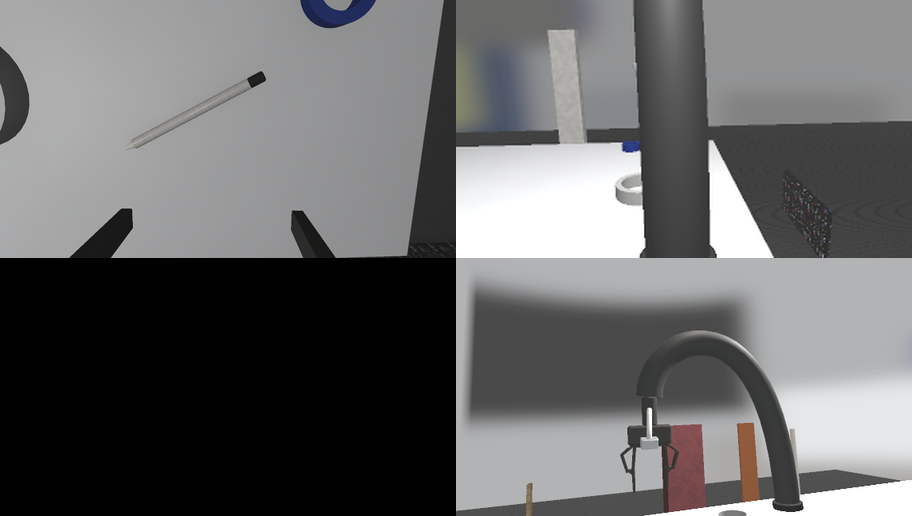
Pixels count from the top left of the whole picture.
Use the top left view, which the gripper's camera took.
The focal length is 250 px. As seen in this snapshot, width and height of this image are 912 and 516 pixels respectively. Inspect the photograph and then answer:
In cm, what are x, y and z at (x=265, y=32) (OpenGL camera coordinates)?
(3.0, 7.6, -20.1)

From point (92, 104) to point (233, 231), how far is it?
17.2 centimetres

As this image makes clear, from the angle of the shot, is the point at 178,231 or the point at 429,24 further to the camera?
the point at 178,231

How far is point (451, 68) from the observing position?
98.9 centimetres

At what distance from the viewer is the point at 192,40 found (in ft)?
0.67

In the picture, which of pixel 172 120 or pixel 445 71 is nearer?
pixel 172 120

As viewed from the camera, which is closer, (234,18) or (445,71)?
(234,18)

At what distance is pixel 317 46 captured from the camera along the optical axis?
203 millimetres

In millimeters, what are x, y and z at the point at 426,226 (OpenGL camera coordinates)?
(902, -444, -1157)

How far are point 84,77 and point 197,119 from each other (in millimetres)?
99

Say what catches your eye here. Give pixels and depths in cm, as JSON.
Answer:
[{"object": "pen", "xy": [197, 110], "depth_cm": 20.7}]

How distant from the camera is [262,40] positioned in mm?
202

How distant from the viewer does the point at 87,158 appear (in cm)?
22.8

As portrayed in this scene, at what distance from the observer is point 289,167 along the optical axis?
0.23 m

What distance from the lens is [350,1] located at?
0.20m

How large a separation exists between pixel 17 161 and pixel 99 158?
75 mm

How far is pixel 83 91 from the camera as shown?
214 mm

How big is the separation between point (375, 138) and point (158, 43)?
199 mm
